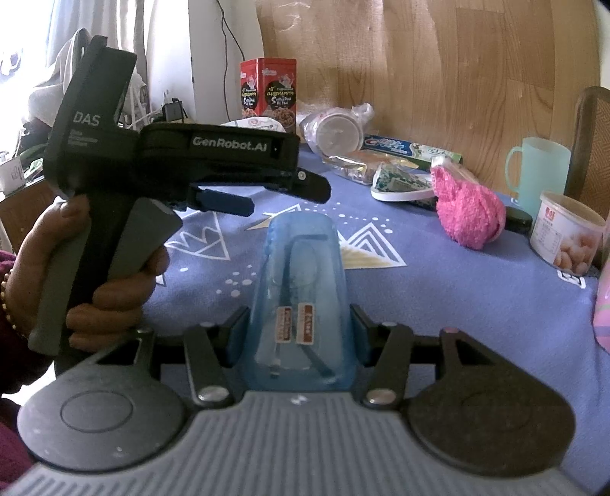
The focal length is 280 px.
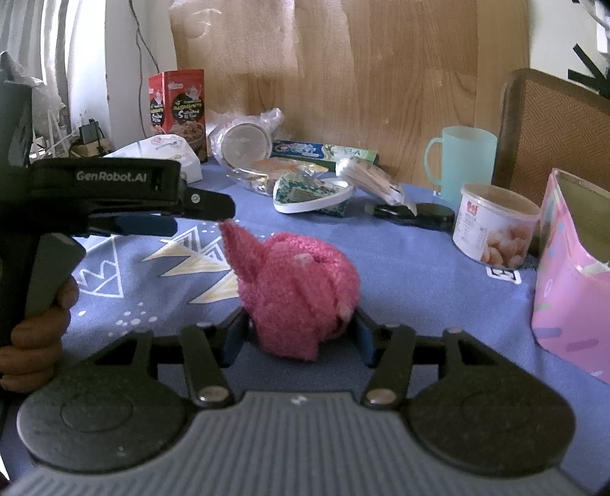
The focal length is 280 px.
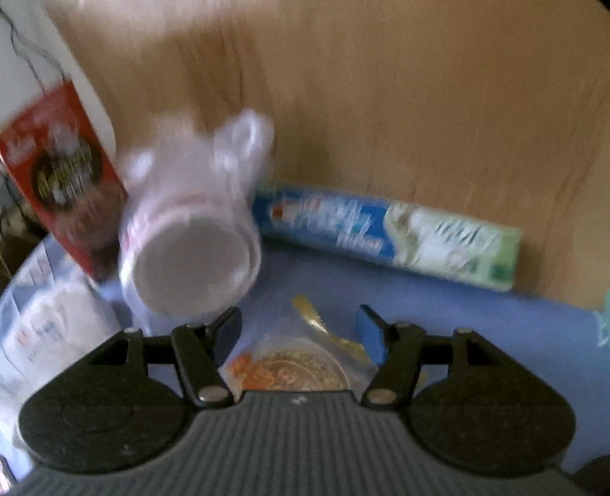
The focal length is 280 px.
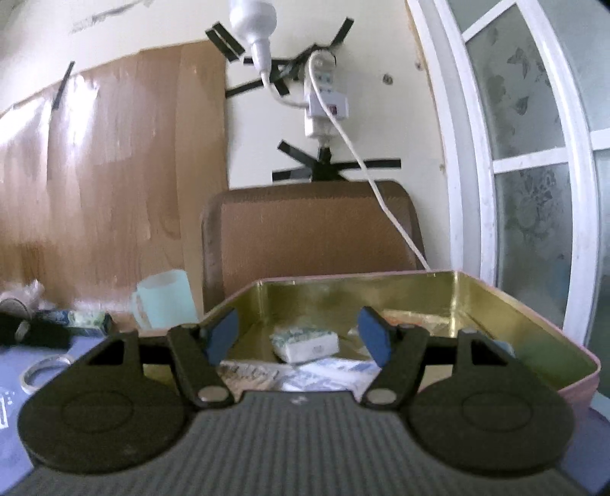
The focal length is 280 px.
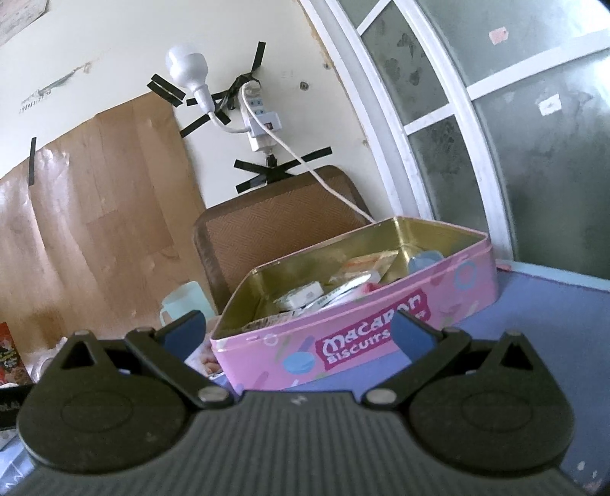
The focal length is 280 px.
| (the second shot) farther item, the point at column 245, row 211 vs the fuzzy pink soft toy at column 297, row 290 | The point at column 245, row 211. |
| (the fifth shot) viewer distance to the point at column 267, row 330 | 233 mm. |
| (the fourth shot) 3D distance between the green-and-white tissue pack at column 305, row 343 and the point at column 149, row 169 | 384 mm. |
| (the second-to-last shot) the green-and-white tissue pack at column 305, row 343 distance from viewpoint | 267 mm. |
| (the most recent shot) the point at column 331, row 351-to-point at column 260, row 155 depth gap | 347 mm. |
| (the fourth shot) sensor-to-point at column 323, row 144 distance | 456 mm. |
